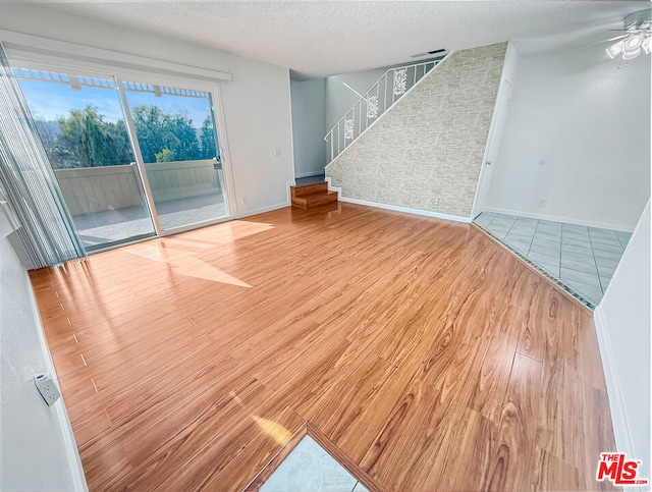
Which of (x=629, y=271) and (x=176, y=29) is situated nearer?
(x=629, y=271)

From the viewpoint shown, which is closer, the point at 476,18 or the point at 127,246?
the point at 476,18

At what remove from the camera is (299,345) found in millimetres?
1741

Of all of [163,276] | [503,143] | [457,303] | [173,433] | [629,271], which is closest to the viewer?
[173,433]

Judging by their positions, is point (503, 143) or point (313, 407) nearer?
point (313, 407)

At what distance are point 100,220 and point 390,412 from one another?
4.45m

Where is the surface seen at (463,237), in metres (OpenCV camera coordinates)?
(2.02, -0.12, 3.66)

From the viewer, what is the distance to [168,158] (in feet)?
11.9

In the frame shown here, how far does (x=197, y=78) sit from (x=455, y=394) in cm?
468

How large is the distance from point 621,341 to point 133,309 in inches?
136

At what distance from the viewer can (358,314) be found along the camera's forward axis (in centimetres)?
205

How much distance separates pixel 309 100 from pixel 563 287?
685 cm

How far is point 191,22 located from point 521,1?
3.34 metres

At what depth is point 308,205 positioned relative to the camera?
202 inches

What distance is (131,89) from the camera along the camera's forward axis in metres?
3.13

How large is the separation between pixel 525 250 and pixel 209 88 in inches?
197

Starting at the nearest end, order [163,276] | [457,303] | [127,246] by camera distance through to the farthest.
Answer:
[457,303] < [163,276] < [127,246]

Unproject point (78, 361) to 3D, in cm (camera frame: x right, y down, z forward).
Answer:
(-162, 76, 163)

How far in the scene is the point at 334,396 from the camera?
1389 millimetres

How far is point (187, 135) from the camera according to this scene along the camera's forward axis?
373cm

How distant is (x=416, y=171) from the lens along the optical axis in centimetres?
458

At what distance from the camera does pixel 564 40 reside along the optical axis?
3.25 meters

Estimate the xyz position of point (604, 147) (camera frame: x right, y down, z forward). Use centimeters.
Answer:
(420, -149, 374)
